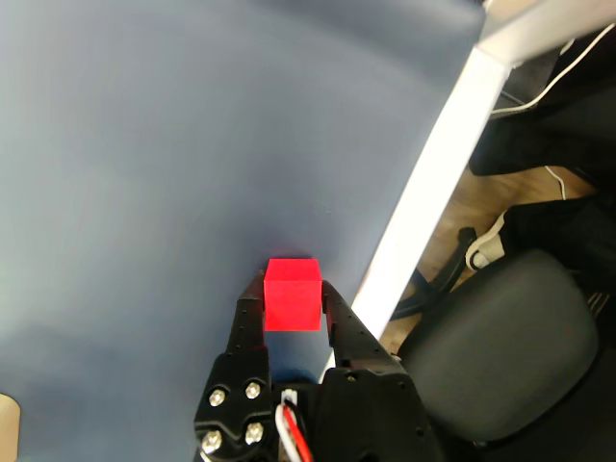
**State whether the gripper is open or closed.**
The gripper is closed on a red block.

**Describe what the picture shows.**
A black robot gripper holds a red block over a blue-grey surface with a white edge, with a dark chair and part of a person on the floor beyond it.

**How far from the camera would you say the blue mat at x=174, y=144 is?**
15 cm

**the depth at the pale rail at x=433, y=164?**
16 cm

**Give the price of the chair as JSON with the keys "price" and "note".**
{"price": null, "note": "The chair's price can't be told from the photo."}

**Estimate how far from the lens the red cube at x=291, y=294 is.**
13 cm

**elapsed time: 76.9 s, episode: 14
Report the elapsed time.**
76.9 s

